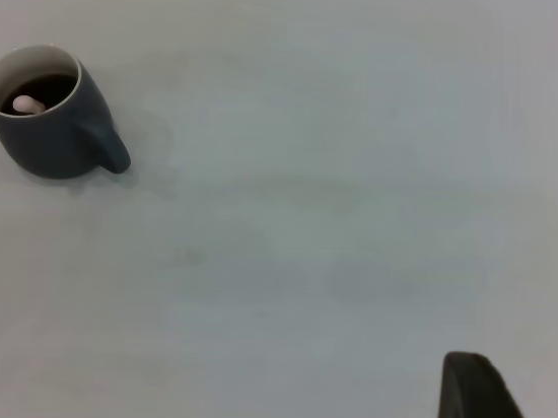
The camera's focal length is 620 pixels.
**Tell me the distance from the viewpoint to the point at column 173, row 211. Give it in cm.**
Roughly 55.1 cm.

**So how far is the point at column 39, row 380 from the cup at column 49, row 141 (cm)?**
Straight line: 19.3 cm.

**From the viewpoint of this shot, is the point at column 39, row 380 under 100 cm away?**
Yes.

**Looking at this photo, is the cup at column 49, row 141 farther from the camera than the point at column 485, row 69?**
No.

